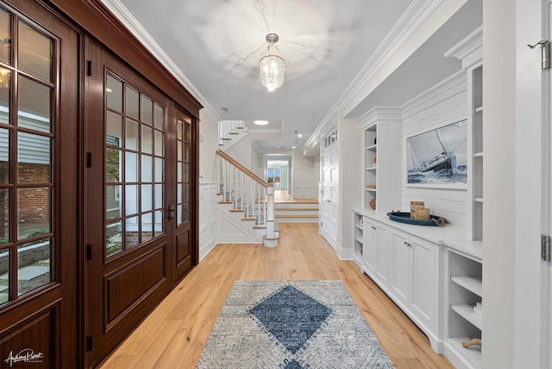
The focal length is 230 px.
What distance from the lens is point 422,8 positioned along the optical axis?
1598mm

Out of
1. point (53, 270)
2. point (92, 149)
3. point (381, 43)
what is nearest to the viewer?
point (53, 270)

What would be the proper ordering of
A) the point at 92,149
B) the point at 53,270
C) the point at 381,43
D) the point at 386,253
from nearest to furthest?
1. the point at 53,270
2. the point at 92,149
3. the point at 381,43
4. the point at 386,253

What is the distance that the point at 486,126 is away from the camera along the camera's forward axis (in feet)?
3.91

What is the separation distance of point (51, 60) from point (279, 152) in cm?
889

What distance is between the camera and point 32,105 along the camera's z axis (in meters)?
1.21

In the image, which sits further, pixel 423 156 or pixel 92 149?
pixel 423 156

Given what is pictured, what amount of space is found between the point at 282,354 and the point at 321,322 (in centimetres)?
51

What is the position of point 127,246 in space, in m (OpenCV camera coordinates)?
(-1.26, 0.53, 1.95)

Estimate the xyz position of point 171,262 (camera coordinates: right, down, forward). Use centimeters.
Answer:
(-122, 90, 267)

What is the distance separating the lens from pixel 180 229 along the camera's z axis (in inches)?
116

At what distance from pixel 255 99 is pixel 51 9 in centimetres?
252

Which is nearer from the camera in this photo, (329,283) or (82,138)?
(82,138)

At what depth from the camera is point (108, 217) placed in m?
1.73

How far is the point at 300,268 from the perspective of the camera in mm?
3322

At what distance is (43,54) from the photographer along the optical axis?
1254 millimetres

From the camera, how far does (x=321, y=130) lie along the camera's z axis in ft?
17.4

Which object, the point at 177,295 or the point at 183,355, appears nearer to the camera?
the point at 183,355

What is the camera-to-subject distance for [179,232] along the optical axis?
2.92m

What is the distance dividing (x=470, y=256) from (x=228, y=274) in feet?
8.55

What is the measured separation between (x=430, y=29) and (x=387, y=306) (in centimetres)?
240

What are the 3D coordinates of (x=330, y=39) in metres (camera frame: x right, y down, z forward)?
(0.49, -1.28, 2.03)

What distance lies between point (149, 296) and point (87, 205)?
3.88ft
